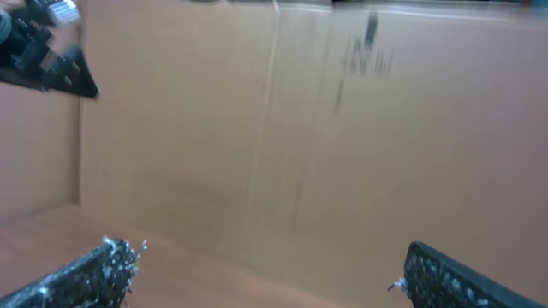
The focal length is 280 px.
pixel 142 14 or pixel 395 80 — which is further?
pixel 142 14

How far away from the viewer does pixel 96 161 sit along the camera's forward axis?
99.5cm

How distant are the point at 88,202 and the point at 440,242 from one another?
116.2cm

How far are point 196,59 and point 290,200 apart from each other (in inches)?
19.12

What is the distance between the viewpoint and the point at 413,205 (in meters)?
0.661

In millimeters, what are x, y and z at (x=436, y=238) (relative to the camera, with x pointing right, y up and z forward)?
(391, -205, 654)

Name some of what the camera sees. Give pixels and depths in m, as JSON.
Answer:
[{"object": "tan wall", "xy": [258, 128], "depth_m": 0.767}]

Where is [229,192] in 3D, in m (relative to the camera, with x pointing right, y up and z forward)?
(-0.126, -0.117, 0.827)

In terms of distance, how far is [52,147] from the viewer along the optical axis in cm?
97.0

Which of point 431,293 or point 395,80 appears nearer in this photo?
point 431,293

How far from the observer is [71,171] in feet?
3.467

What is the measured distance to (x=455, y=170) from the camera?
2.038 ft

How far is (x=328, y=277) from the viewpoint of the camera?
2.496 ft

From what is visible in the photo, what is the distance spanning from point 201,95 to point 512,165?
777 mm

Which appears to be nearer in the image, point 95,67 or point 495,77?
point 495,77

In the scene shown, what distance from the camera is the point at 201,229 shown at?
880 mm

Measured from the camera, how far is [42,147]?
937mm

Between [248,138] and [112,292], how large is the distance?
2.310ft
